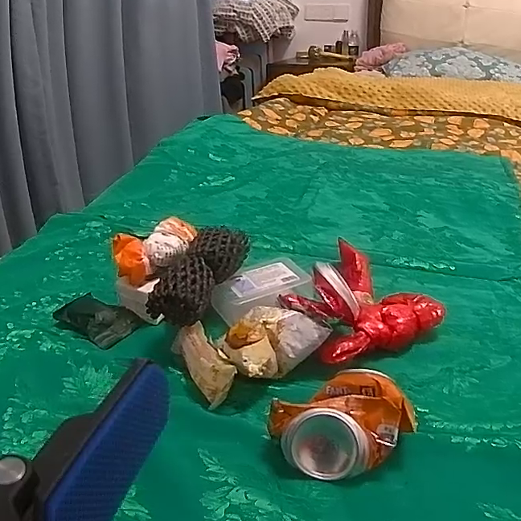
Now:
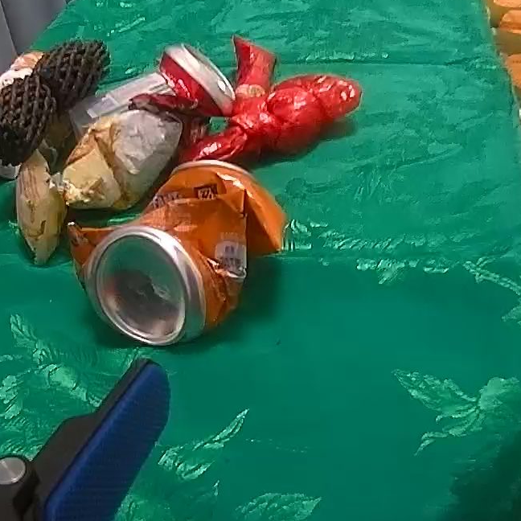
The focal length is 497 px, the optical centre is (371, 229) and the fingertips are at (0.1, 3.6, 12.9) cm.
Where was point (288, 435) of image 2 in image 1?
out of view
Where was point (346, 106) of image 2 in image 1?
[434, 321]
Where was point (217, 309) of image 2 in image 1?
[372, 462]
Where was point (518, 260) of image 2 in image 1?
out of view
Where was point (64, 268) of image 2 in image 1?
[240, 417]
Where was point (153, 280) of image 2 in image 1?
[336, 443]
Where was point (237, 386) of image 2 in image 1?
[383, 507]
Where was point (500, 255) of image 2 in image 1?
out of view
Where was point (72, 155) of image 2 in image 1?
[248, 337]
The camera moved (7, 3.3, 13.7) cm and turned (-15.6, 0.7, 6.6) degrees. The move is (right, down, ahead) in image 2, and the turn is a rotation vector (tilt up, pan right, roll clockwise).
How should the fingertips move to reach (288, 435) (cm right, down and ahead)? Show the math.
Match in image 1: out of view, so can't triangulate
Estimated depth: about 15.9 cm
Right of the camera: about -2.9 cm
Down from the camera: about 7.1 cm
Offset = (right, down, depth) - fingertips = (-2.9, 7.1, 15.9) - (0.1, 3.6, 12.9) = (-3.0, 3.5, 3.0) cm
Is that point where the fingertips would close? no
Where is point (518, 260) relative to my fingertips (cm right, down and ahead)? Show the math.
Match in image 1: out of view, so can't triangulate
Estimated depth: about 20.3 cm
Right of the camera: about 6.2 cm
Down from the camera: about 1.3 cm
Offset = (right, down, depth) - fingertips = (6.2, 1.3, 20.3) - (0.1, 3.6, 12.9) = (6.1, -2.3, 7.4) cm
Is that point where the fingertips would close? no
